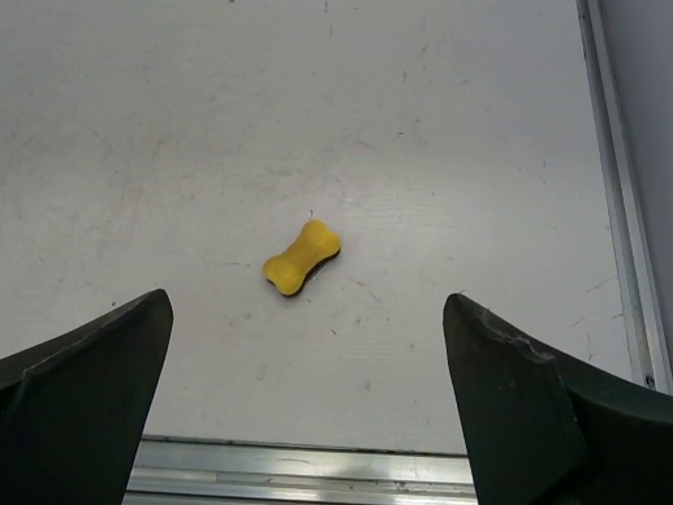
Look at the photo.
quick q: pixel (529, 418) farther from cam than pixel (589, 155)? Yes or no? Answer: No.
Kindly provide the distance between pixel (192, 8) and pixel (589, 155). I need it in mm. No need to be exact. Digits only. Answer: 469
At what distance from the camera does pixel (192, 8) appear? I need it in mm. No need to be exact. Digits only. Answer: 593
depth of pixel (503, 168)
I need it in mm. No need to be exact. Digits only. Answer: 495
